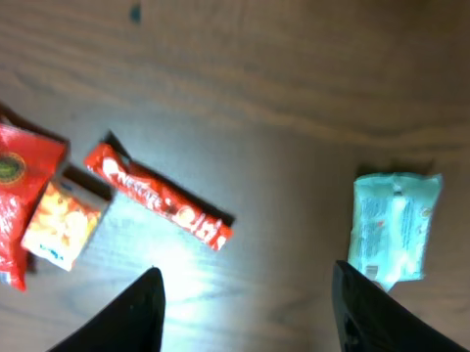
(1) Which is it in the photo: is the green glove package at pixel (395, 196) to the left or to the right of the red snack bag at pixel (131, 177)?
Solution: right
(2) Hey, if I nudge the gripper 80 millimeters forward, are the fingertips going to end up past the red snack bag at pixel (131, 177)? Answer yes or no.
Solution: no
